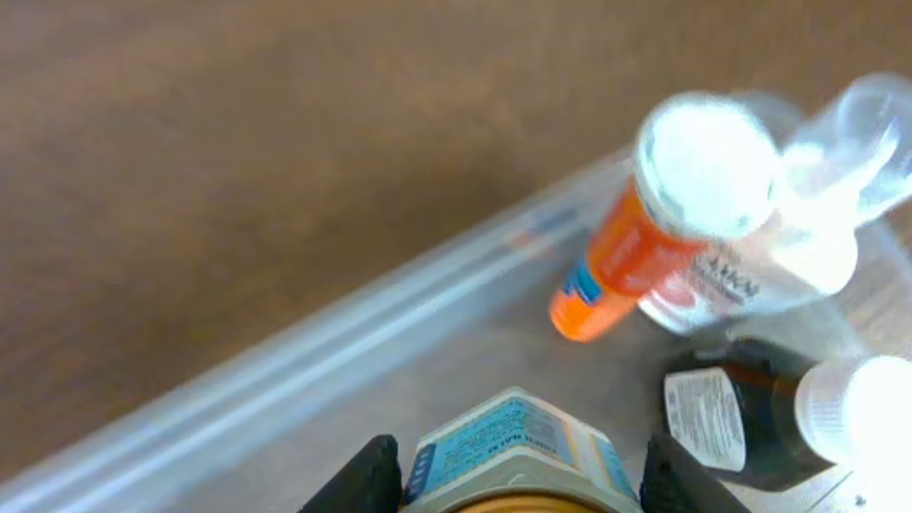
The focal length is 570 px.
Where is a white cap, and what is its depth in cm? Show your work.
Location: (870, 418)
Edges: (870, 358), (870, 466)
Span in pixels = 466 − 358 = 108 px
Physical span ≈ 2.8 cm
Distance = focal length × physical span / span in pixels = 570 × 2.8 / 108 = 14.8 cm
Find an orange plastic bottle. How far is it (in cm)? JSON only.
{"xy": [694, 201], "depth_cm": 14.0}
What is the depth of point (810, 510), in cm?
25.4
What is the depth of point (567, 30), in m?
0.303
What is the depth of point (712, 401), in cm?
20.8
